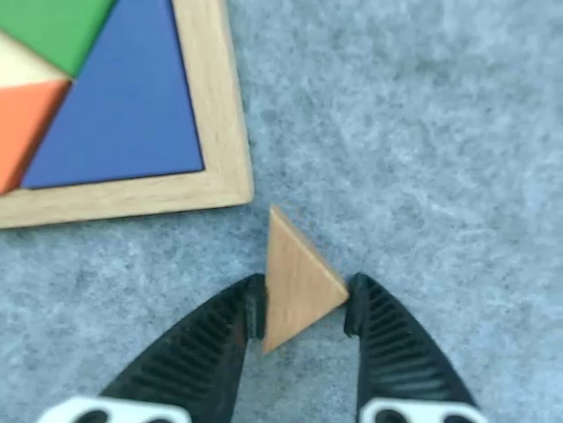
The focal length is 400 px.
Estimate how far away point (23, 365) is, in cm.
14.5
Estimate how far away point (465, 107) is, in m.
0.109
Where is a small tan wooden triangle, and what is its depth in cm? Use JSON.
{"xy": [299, 285], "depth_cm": 12.2}
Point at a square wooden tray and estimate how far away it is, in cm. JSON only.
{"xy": [224, 133], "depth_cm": 10.7}
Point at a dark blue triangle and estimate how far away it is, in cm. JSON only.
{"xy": [123, 115], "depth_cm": 10.7}
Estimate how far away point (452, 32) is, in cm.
10.3
